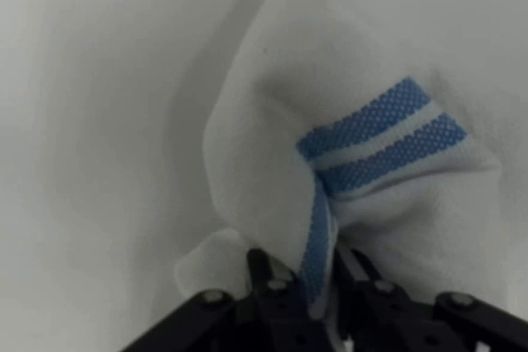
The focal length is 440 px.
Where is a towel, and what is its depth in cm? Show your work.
Location: (342, 160)
Endpoints: (204, 138), (497, 192)
Apparent size = √((497 − 204)² + (192 − 138)²) = 298 px
True size ≈ 10.2 cm
Depth = focal length × true size / apparent size = 440 × 10.2 / 298 = 15.1 cm
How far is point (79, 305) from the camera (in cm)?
20.9
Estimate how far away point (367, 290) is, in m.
0.128
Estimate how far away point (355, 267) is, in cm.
14.5
